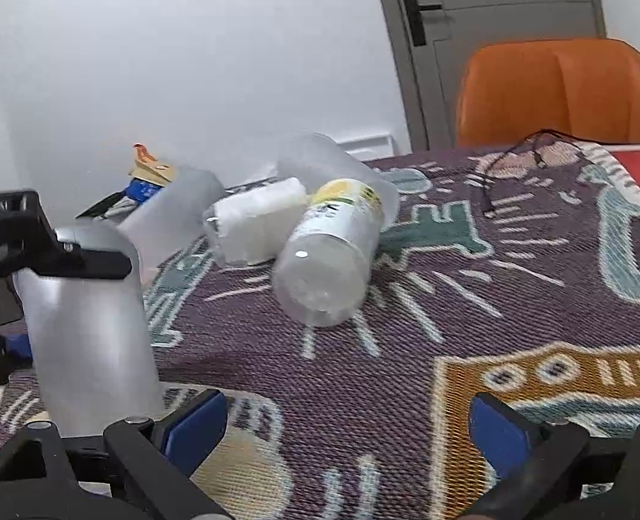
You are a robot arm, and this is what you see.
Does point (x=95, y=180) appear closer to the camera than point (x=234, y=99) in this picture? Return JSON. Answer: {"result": false}
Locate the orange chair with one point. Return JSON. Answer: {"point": [567, 89]}
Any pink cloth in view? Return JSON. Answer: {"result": false}
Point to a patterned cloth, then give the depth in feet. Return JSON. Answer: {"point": [453, 324], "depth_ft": 0.9}
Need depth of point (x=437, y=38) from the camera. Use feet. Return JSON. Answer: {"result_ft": 5.1}
